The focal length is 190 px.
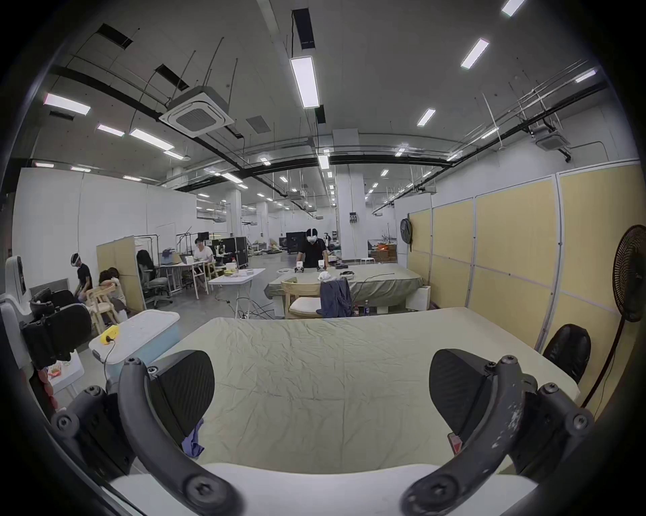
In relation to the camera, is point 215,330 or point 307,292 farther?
point 307,292

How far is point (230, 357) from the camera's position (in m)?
0.84

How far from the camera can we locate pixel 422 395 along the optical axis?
52.3 centimetres

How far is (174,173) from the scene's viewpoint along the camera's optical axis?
6834 mm

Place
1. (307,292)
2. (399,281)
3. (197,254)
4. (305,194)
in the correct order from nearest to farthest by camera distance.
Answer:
(307,292) < (399,281) < (197,254) < (305,194)

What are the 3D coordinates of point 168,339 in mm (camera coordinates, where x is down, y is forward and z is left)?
(484, 822, 924)

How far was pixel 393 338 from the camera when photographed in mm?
968

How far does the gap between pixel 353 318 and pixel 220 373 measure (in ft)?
2.95

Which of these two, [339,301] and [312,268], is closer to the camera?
[339,301]

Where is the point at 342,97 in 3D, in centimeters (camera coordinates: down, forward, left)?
(-486.7, 442.2, -56.6)

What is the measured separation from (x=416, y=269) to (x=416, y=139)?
271.32 inches

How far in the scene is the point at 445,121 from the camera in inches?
192.52

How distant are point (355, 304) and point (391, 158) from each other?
19.154 feet

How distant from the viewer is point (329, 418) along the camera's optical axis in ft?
1.62

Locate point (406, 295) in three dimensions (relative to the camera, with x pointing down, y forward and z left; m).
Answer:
(0.472, 2.251, -1.052)

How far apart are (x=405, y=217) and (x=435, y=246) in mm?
1463

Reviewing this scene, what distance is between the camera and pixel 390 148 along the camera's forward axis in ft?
22.19

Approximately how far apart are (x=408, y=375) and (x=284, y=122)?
7436mm

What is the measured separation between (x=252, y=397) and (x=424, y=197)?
3873 millimetres

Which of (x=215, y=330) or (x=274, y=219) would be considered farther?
(x=274, y=219)

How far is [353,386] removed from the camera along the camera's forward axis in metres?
0.64

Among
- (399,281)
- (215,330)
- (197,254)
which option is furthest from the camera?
(197,254)

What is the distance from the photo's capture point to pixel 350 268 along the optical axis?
3.17 m
